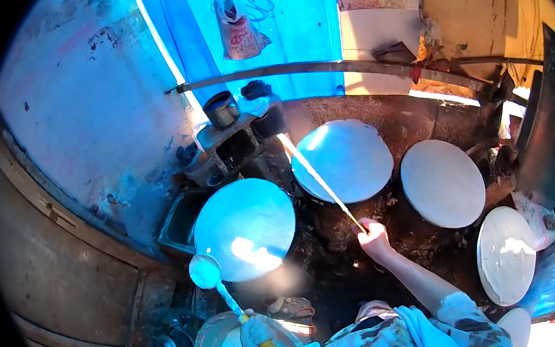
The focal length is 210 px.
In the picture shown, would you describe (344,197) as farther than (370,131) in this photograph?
No

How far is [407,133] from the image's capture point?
924 mm

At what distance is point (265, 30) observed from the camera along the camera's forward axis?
0.713m

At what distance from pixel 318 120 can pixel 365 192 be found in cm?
57.9

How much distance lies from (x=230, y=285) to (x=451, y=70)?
1.386m

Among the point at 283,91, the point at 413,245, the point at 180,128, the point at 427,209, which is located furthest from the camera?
the point at 180,128

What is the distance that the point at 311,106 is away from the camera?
100.6 cm

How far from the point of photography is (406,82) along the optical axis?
0.705m

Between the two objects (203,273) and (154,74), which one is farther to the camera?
(154,74)

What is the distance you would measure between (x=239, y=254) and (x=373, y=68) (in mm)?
851

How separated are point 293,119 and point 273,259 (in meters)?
0.787

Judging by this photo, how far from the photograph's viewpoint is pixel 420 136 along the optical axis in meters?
0.895

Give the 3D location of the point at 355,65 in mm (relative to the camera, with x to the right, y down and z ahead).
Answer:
(306, -443, 707)

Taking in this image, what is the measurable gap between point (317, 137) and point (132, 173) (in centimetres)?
92.3

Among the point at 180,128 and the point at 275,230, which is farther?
the point at 180,128

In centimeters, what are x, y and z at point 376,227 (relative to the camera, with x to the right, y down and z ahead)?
(22.4, 12.3, 41.5)

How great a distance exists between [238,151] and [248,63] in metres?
0.439

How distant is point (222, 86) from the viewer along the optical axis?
1.058 meters

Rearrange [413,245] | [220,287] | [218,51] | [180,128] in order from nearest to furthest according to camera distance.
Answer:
[220,287], [413,245], [218,51], [180,128]

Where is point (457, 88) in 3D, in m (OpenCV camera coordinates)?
(0.791, -0.398, 0.586)

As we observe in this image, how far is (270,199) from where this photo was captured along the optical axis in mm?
692

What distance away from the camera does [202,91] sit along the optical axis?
3.661ft

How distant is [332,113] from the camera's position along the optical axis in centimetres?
100.8
